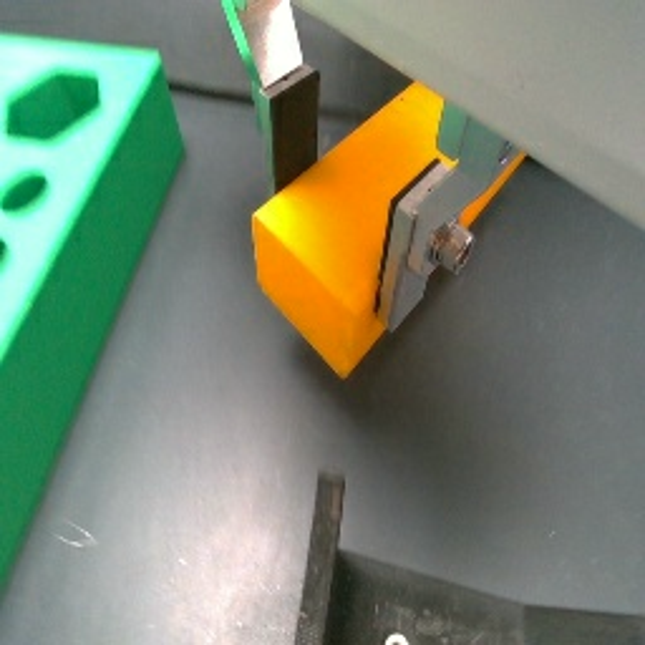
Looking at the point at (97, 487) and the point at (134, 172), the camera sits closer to the point at (97, 487).
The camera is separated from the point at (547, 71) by 2.1 inches.
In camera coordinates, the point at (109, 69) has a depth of 8.7 inches.
